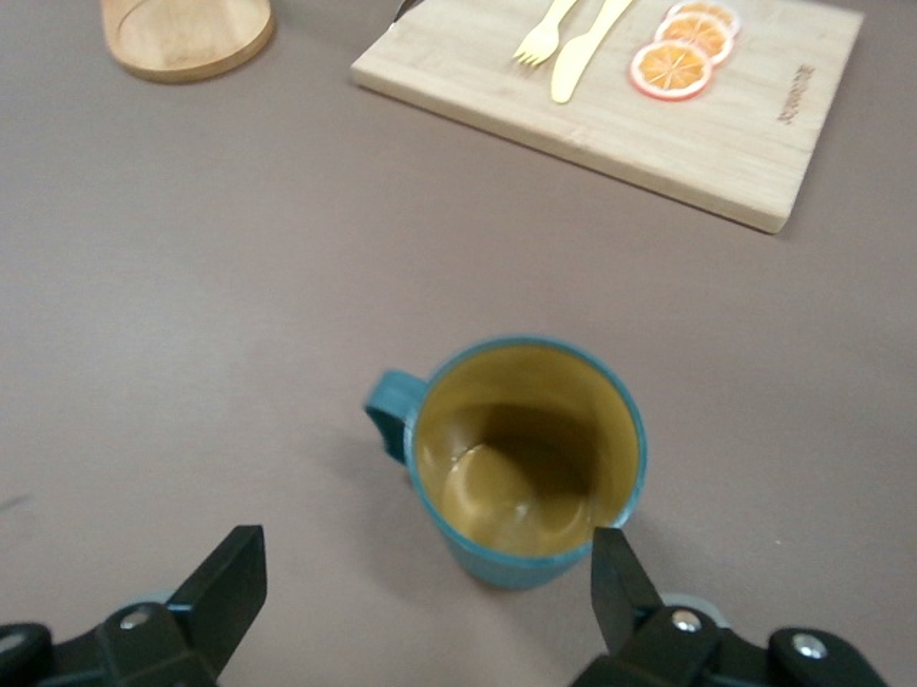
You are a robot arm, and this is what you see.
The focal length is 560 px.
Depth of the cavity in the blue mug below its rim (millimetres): 84 mm
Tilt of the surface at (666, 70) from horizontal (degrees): 6°
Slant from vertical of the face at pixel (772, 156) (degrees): 88°
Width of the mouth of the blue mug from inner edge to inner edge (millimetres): 81 mm
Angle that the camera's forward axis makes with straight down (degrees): 29°
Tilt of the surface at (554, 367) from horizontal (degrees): 86°
